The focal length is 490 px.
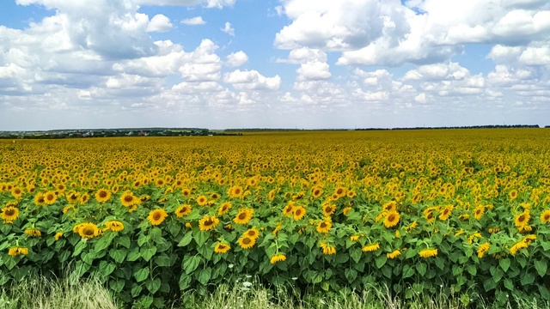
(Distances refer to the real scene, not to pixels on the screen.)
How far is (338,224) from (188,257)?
179 cm

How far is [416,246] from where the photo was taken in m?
5.40

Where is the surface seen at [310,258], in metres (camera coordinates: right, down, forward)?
(0.40, 1.16, 5.43)

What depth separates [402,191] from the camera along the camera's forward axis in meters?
7.35

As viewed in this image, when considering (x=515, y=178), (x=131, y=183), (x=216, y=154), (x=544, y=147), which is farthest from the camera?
(x=544, y=147)

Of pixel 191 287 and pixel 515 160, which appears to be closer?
pixel 191 287

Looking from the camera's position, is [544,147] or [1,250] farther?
[544,147]

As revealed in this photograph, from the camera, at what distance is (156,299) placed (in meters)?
5.60

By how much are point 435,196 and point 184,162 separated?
37.0ft

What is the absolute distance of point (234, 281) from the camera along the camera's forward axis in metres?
5.59

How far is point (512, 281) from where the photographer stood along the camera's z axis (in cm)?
541

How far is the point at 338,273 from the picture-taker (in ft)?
18.4

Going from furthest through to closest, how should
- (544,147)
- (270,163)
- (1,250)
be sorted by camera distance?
(544,147) → (270,163) → (1,250)

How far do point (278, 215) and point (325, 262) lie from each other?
3.05 ft

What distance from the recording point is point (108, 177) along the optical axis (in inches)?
393

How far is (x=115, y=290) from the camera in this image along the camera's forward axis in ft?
18.4

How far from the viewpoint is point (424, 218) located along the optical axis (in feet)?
19.4

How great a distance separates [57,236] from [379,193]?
4.51m

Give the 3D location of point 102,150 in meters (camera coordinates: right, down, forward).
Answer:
(-9.30, -0.21, 26.34)

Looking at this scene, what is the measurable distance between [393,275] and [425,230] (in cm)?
65

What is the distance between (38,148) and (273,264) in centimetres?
2872

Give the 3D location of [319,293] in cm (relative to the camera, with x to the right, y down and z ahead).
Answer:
(50, 156, 547)

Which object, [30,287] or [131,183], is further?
[131,183]
